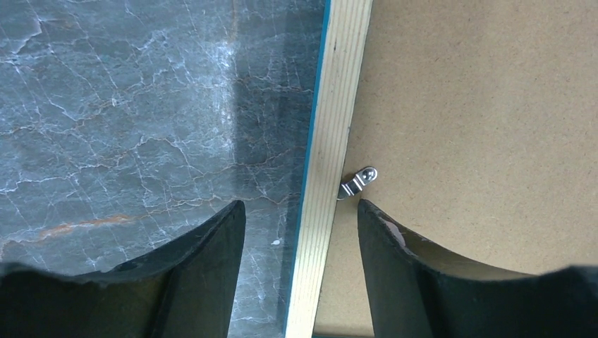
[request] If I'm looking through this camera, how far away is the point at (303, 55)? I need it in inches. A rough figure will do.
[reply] about 5 in
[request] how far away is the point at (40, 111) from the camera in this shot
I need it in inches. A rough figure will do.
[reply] about 5 in
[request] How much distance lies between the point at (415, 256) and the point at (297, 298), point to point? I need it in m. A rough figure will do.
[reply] about 0.12 m
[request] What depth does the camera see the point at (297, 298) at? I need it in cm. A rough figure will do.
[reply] about 18 cm
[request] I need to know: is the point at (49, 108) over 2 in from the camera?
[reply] yes
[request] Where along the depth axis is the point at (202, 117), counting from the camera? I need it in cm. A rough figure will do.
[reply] about 14 cm
